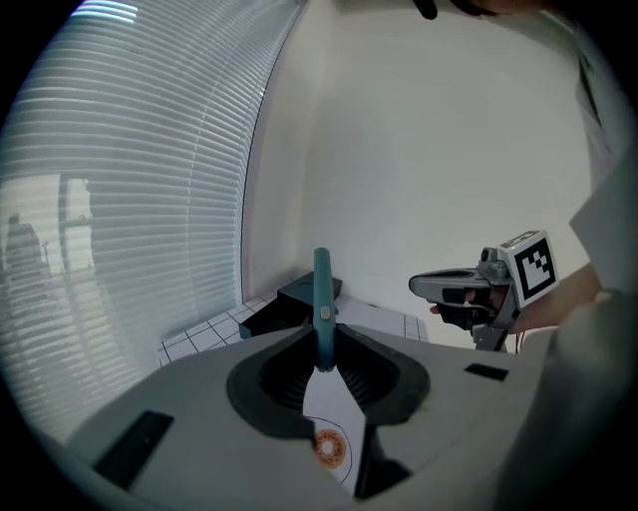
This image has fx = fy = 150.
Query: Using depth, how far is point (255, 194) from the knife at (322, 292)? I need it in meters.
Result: 0.443
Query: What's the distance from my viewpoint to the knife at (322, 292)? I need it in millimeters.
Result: 117
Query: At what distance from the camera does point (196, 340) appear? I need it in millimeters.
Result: 277
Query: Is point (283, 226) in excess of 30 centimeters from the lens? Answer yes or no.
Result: Yes.
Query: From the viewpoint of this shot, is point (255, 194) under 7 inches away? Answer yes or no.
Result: No.
